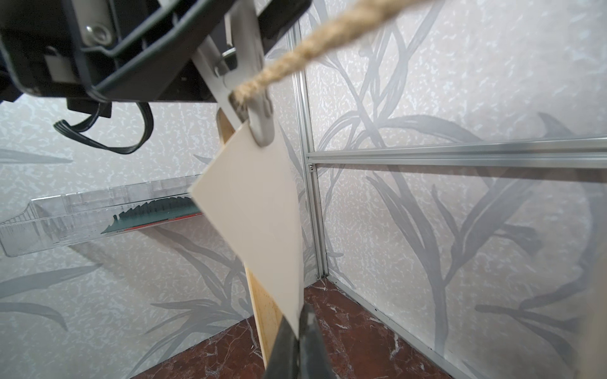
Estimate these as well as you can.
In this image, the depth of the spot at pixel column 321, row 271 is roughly 76.7 cm.
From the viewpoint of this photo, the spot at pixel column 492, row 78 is 29.4 cm away.
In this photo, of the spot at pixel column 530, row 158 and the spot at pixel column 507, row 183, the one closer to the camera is the spot at pixel column 530, row 158.
